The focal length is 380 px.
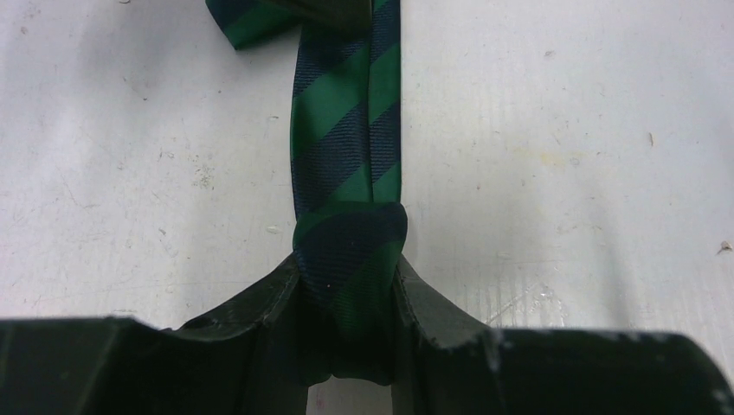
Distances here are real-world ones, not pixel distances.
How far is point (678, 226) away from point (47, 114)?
0.967 ft

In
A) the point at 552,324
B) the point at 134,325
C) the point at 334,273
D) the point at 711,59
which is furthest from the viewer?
the point at 711,59

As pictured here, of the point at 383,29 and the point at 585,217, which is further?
the point at 383,29

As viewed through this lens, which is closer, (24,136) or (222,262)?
(222,262)

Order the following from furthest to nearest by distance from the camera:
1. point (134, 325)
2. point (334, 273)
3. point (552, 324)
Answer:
point (552, 324)
point (334, 273)
point (134, 325)

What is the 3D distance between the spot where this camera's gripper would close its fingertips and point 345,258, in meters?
0.033

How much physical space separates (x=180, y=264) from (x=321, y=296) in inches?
3.24

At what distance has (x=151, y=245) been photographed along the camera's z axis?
0.539 ft

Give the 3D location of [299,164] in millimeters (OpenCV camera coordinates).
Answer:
(-28, -20, 159)

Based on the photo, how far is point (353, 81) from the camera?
16.5 cm

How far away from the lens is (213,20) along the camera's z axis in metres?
0.194

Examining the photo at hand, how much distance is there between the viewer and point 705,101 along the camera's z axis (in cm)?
15.9

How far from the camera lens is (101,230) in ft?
0.553

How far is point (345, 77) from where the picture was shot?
165mm

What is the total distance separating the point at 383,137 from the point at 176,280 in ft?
0.354

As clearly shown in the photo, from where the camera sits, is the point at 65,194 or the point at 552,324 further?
the point at 65,194

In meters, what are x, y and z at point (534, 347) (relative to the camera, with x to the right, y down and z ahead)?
(0.015, 0.012, 0.032)

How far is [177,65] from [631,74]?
0.216 metres

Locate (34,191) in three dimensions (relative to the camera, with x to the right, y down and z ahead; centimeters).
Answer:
(-15.8, -1.0, 17.7)

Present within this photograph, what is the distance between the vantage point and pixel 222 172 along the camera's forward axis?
17.0cm

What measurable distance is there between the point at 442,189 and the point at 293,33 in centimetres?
10.9

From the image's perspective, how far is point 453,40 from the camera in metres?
0.178

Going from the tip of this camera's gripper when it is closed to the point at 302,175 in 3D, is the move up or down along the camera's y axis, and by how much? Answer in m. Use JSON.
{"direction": "up", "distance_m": 0.032}

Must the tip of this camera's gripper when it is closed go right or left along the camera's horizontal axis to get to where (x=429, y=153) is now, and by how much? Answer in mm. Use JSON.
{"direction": "right", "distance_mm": 33}

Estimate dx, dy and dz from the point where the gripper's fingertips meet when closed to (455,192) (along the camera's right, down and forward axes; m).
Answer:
(0.043, -0.025, 0.009)

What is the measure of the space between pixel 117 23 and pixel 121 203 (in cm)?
10.4

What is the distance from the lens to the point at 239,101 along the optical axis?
18.0cm
